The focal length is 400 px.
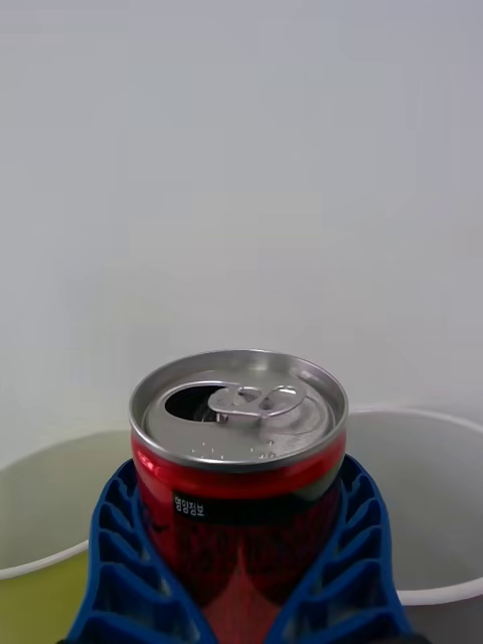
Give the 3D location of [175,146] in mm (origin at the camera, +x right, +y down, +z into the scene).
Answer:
(-59, -163, 362)

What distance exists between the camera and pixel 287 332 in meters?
0.377

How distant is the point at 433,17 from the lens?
0.289 meters

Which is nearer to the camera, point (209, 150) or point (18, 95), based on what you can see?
point (209, 150)

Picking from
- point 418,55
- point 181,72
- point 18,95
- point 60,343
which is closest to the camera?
point 418,55

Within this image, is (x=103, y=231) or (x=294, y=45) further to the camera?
(x=103, y=231)

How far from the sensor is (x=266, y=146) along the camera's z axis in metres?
0.343

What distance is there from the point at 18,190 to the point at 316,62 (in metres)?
0.315

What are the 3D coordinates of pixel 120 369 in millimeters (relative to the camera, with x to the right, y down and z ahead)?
(-134, 52, 440)

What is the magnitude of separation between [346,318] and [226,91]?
225mm

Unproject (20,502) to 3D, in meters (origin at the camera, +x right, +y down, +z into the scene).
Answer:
(-0.190, 0.155, 0.337)

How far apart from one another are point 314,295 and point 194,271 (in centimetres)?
11.8

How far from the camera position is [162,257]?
393 millimetres

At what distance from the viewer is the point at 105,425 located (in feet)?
1.524

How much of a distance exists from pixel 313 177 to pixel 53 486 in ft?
1.200

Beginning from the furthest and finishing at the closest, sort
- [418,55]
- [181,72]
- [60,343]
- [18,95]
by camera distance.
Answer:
[60,343] > [18,95] > [181,72] > [418,55]

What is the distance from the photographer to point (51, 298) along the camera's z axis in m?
0.433

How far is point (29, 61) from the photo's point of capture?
1.219ft

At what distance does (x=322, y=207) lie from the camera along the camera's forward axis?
344 millimetres

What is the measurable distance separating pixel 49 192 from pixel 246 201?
0.676 ft

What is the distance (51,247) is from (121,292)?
89 mm

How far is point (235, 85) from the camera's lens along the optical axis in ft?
1.099

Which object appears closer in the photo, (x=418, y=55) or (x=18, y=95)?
(x=418, y=55)
